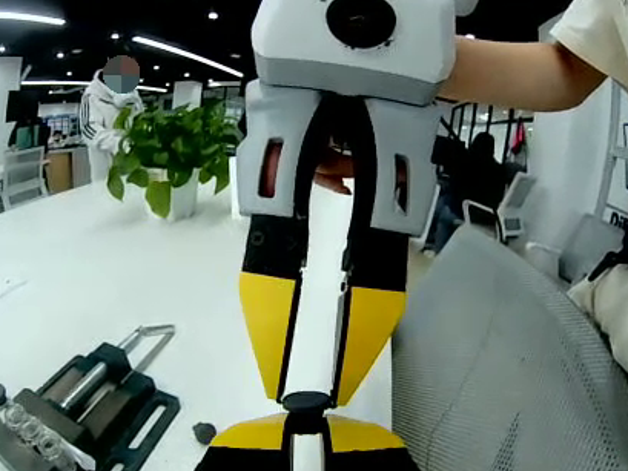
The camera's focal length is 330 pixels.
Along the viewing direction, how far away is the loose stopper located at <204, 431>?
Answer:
From where the picture was taken, the loose stopper located at <204, 431> is about 20.9 centimetres away.
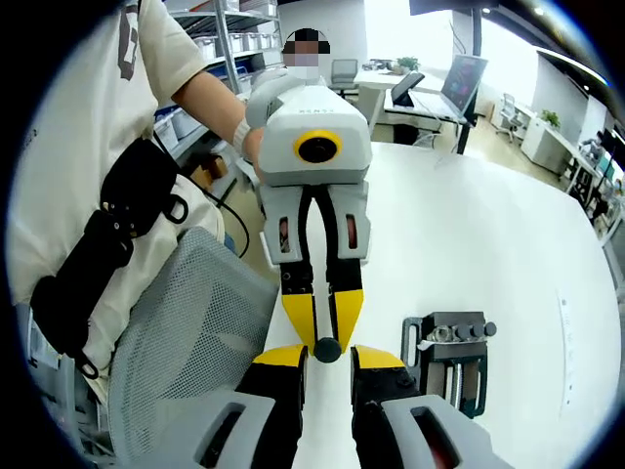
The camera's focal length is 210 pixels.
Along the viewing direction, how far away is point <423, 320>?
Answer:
From where the picture was taken, point <423, 320> is about 24.7 centimetres away.
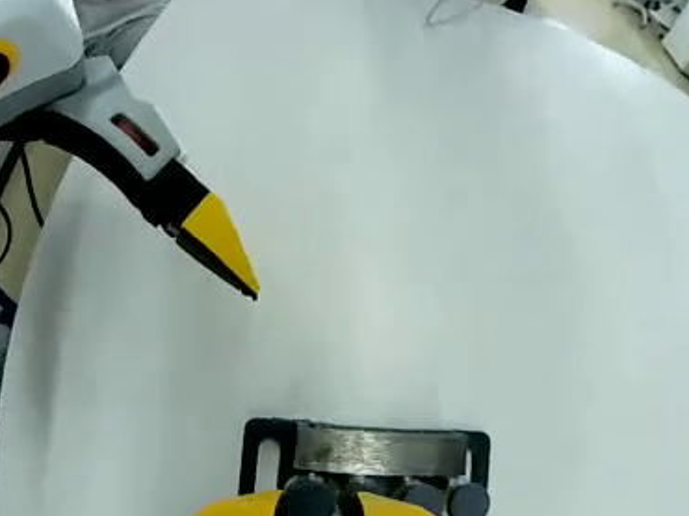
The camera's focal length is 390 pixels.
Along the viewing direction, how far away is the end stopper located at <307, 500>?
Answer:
From where the picture was taken, the end stopper located at <307, 500> is about 11.0 centimetres away.
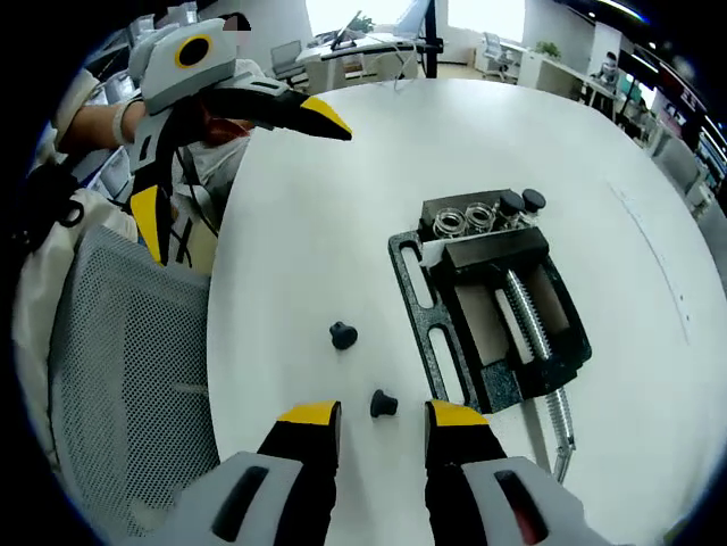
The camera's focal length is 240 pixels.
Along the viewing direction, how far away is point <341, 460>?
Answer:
From where the picture was taken, point <341, 460> is about 13.1 centimetres away.
